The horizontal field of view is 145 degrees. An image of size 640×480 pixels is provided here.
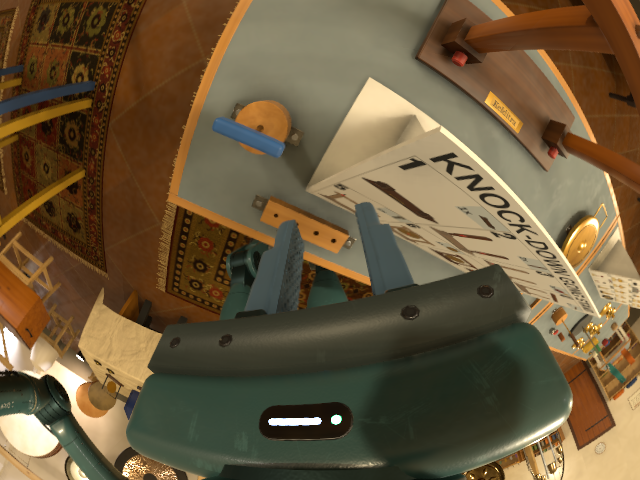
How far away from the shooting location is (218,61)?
27.1 cm

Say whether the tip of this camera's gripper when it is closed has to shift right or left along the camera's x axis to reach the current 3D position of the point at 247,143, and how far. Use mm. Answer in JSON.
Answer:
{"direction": "left", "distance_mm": 78}

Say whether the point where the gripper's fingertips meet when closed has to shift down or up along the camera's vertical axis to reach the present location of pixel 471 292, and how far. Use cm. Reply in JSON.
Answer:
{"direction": "down", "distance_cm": 2.2}

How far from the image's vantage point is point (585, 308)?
0.667 feet

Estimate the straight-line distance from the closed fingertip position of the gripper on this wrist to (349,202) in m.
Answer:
0.18

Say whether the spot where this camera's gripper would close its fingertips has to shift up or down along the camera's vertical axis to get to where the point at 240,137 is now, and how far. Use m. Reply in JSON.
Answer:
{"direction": "up", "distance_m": 0.094}

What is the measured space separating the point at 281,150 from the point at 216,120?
75mm

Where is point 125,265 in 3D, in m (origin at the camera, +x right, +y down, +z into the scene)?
(-1.408, 0.185, 1.450)

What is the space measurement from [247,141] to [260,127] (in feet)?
0.20

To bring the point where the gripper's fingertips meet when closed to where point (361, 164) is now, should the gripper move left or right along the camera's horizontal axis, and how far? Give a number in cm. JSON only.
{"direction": "right", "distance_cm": 2.4}

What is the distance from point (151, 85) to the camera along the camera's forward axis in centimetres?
85.6

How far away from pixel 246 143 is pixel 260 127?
0.06 metres

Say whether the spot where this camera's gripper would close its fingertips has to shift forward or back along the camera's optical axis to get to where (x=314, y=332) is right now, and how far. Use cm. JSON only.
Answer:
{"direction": "back", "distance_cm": 9.2}

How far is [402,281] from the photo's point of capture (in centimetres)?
8.3

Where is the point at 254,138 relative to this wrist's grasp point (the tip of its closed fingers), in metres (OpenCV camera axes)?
(-0.070, -0.092, 0.079)

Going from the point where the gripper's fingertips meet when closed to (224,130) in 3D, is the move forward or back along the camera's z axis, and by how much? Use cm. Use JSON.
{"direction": "forward", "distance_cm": 7.3}

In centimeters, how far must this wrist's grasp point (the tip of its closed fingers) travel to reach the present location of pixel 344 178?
8.7

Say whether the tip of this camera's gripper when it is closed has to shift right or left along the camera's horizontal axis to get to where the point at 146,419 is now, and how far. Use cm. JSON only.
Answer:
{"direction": "left", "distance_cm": 5.1}

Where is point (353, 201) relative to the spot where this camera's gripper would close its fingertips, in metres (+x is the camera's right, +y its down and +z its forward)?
(0.036, -0.039, 0.154)

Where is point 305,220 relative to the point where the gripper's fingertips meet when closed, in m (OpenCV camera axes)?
(-0.028, -0.022, 0.240)
